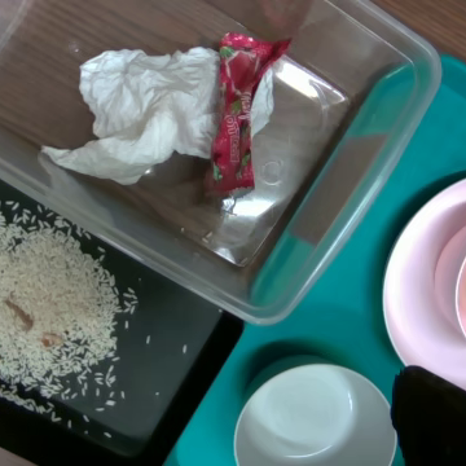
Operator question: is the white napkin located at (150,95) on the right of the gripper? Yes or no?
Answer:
no
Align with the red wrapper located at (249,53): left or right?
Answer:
right
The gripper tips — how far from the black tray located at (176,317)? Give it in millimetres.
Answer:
around 250 millimetres
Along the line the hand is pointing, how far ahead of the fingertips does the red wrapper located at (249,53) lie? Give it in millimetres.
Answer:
around 250 millimetres
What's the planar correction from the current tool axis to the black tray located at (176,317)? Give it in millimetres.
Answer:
left by 15 millimetres, down by 139 millimetres
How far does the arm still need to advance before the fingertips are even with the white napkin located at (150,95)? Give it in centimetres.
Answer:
around 22.8 centimetres
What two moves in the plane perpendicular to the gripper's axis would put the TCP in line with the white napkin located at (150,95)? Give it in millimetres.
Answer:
left by 30 millimetres, up by 32 millimetres
